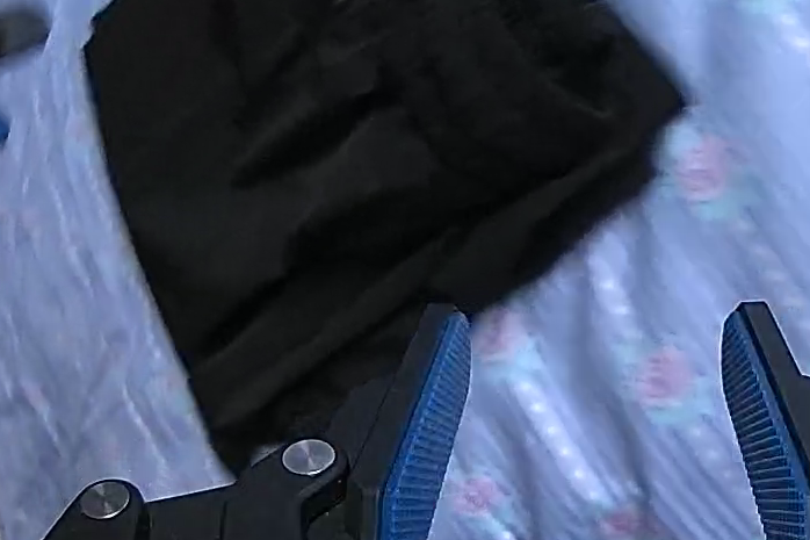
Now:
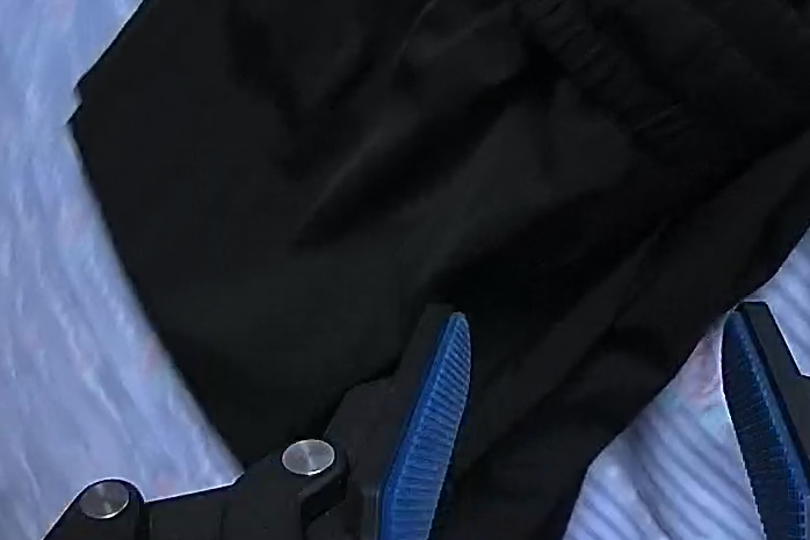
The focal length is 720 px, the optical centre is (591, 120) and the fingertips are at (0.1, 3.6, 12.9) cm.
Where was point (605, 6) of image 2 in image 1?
[429, 56]
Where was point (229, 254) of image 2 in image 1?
[184, 179]
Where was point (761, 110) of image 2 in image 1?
[533, 152]
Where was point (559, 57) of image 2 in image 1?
[399, 86]
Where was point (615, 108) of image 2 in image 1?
[426, 133]
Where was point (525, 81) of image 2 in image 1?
[379, 97]
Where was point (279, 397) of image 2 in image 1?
[204, 296]
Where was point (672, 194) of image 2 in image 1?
[466, 200]
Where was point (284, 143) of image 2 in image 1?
[235, 102]
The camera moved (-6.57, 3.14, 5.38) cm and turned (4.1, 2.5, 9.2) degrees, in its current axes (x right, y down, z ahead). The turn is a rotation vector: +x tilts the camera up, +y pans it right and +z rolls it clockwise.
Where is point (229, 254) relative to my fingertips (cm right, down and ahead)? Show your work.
Match in image 1: (184, 179)
Lens distortion: too large to triangulate
Estimated depth ≈ 24.2 cm
Right of the camera ≈ -13.6 cm
Down from the camera ≈ 5.0 cm
From the fingertips = (right, down, depth) − fingertips = (-13.6, 5.0, 24.2) − (0.1, 3.6, 12.9) = (-13.7, 1.4, 11.3) cm
Between the fingers? no
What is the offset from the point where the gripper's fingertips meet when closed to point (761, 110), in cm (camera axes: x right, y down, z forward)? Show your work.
Match in image 1: (533, 152)
Lens distortion: small
Corrected for the turn = (533, 152) rotated by (-4.1, -2.5, -9.2) degrees = (511, 215)
Disparity in x = 511 − 761 = -250 px
Pixels from centre = 511 − 591 = -80 px
Depth = (focal length × move right − pixels from centre × move ahead) ÷ disparity = (720 × (-6.57) − (-80) × 5.38) ÷ (-250) = (-4730.4 − (-430.4)) ÷ (-250) = -4300 ÷ (-250) = 17.2 cm
Right of the camera = (x − centre x) × depth ÷ focal length = (761 − 591) × 17.2 ÷ 720 = 4.1 cm
Down from the camera = (y − centre y) × depth ÷ focal length = (110 − 120) × 17.2 ÷ 720 = -0.2 cm
From the fingertips = (right, down, depth) − fingertips = (4.1, -0.2, 17.2) − (0.1, 3.6, 12.9) = (4.0, -3.8, 4.3) cm
Between the fingers? no
